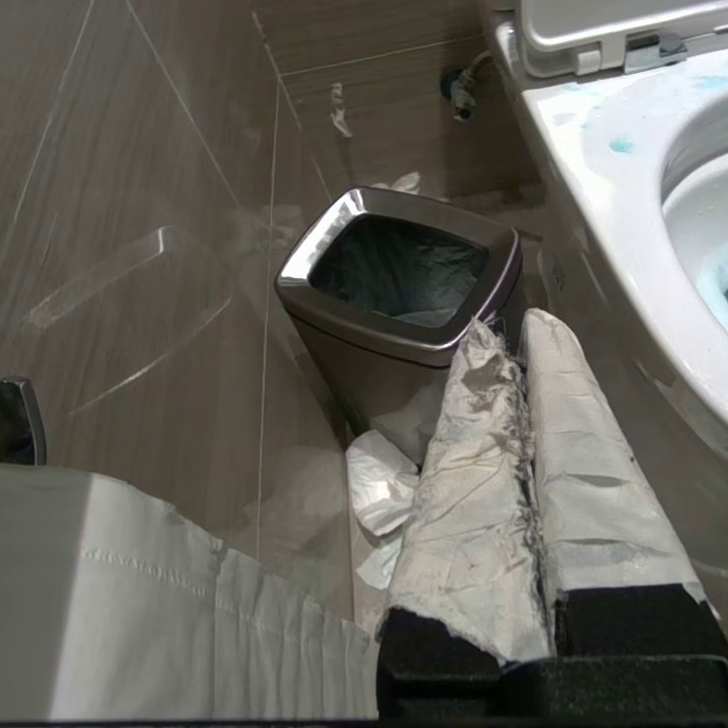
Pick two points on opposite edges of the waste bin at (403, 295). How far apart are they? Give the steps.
Actual size: about 23.6 cm
Endpoints: (330, 388), (470, 212)
Size in the image = sqrt((470 - 330)^2 + (388 - 212)^2) = 225 px
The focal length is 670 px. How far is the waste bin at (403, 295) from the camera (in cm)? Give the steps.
Depth = focal length * actual size / size in the image = 670 * 23.6 / 225 = 70.3 cm
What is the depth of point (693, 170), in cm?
55.8
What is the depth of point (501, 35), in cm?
60.7
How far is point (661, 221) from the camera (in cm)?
48.2
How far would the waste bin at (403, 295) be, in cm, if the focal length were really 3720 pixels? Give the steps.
Depth = focal length * actual size / size in the image = 3720 * 23.6 / 225 = 390.2 cm
